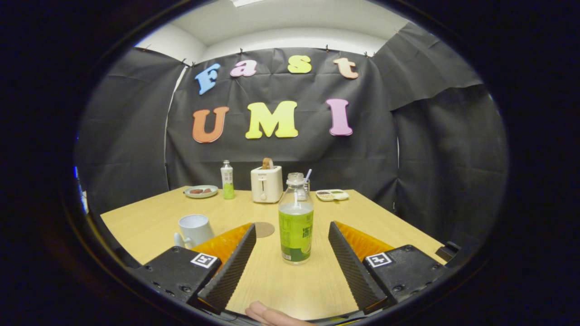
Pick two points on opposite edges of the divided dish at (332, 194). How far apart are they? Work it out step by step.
Actual size ≈ 15.8 cm
Edge pixels: (316, 196), (348, 194)
Apparent size = sqrt((348 - 316)^2 + (196 - 194)^2) = 32 px
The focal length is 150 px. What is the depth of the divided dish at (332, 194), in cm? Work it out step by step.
Distance from the camera = focal length * actual size / apparent size = 150 * 15.8 / 32 = 74.1 cm
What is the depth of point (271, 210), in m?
0.543
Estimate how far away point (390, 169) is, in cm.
89.0
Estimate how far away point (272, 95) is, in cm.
92.0
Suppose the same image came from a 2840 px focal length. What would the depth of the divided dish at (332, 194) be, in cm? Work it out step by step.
Distance from the camera = focal length * actual size / apparent size = 2840 * 15.8 / 32 = 1402.2 cm
